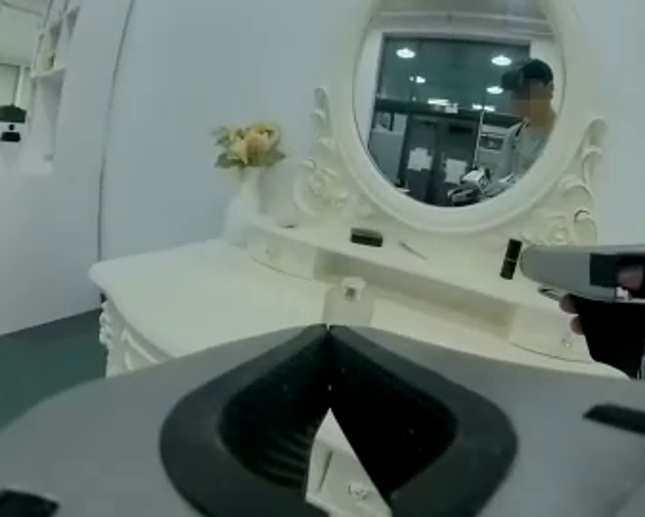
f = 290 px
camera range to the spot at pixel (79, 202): 1.201 metres
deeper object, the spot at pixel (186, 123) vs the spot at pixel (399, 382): The spot at pixel (186, 123)
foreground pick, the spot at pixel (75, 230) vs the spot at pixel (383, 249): The spot at pixel (383, 249)
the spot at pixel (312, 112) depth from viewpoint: 0.640 metres
